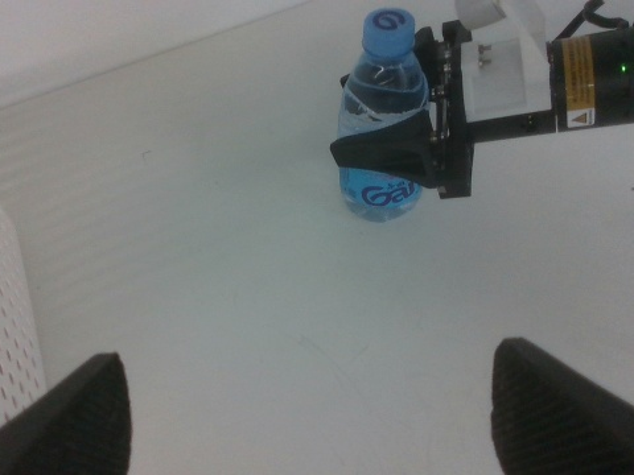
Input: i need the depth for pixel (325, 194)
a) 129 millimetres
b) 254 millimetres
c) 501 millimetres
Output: c
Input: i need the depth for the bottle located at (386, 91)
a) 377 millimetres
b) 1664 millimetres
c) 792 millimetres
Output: a
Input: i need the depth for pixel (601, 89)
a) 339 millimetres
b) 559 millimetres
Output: a
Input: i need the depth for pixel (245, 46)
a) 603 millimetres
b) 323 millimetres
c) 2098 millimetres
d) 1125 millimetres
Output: a
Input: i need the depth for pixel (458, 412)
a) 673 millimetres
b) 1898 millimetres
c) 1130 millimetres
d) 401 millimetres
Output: d
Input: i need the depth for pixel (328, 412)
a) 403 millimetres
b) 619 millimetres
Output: a
